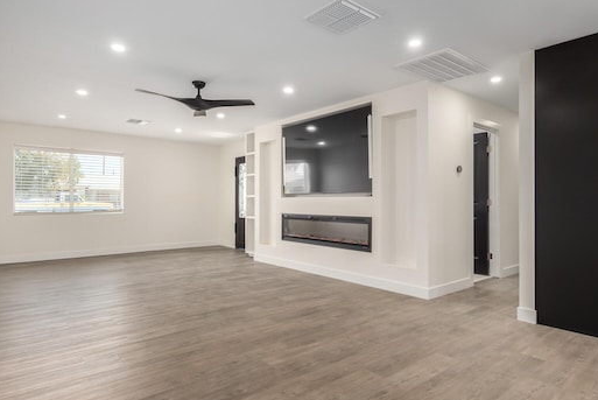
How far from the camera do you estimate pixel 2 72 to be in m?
4.40

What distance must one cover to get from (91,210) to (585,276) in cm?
835

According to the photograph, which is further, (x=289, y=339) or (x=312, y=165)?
(x=312, y=165)

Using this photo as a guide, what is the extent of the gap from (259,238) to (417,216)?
358cm

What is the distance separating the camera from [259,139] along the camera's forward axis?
24.0 ft

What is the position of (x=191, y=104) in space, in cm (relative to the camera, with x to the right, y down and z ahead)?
(-124, -111, 443)

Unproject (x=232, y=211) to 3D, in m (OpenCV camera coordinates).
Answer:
(-1.63, 0.29, 9.39)

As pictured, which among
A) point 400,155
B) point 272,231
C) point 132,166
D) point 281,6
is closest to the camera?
point 281,6

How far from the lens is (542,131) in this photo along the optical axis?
3403mm

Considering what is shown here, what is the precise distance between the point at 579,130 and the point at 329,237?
3488 millimetres

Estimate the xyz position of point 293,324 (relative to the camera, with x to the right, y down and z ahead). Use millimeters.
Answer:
(-48, 1166, 3508)

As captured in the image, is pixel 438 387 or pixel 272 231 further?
pixel 272 231

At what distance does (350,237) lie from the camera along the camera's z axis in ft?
18.1

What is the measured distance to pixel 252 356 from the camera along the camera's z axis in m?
2.81

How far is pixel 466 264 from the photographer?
4.94 meters

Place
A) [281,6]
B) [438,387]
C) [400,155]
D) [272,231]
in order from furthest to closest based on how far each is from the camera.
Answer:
[272,231] → [400,155] → [281,6] → [438,387]

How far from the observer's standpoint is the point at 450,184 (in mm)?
4699

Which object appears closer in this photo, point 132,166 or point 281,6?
point 281,6

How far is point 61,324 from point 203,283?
193 centimetres

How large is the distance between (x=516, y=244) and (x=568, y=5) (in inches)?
163

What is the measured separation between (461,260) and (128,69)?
461 cm

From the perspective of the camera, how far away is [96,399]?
2.23 meters

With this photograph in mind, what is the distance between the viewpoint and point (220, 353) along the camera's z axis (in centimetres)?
286
